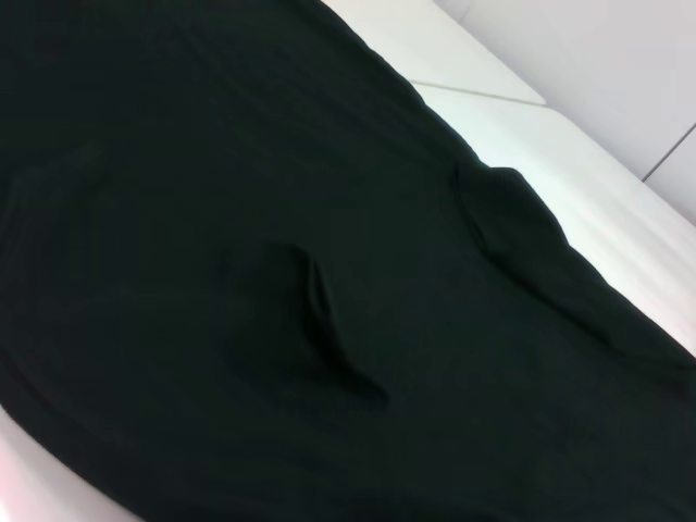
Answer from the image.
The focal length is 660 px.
Query: How far does the spot at pixel (x=61, y=268) lie from the point of view of this shot in inches? Digits only.
Result: 10.2
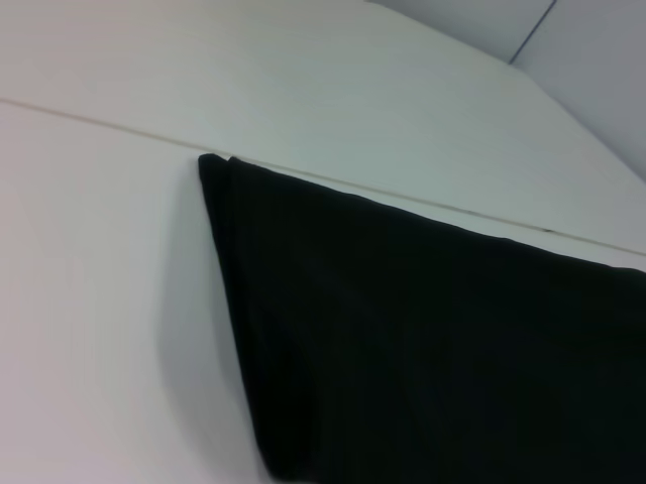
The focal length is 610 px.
Query: How far does the spot at pixel (x=623, y=68) lie from the point of view of this shot in inches? Digits only.
Result: 43.5
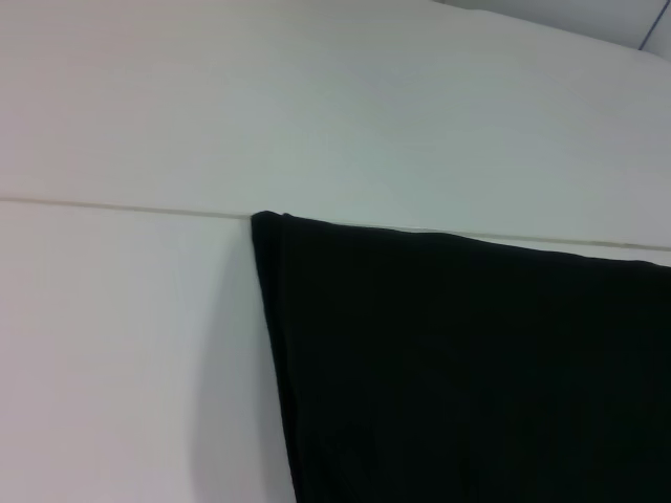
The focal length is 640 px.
Query: How far does the spot at pixel (x=171, y=403) lie from the point of view of this shot in inches? Digits only.
Result: 9.8
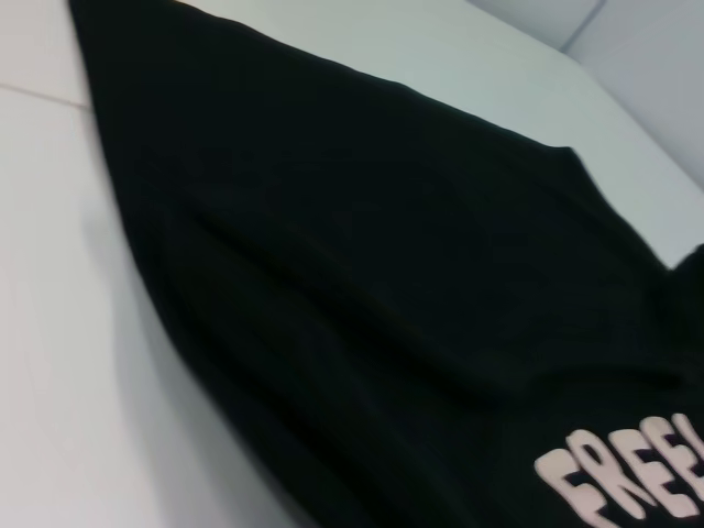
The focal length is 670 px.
Query: How far does the spot at pixel (x=469, y=365) lie from the point of view of this shot in inches? Digits only.
Result: 12.9
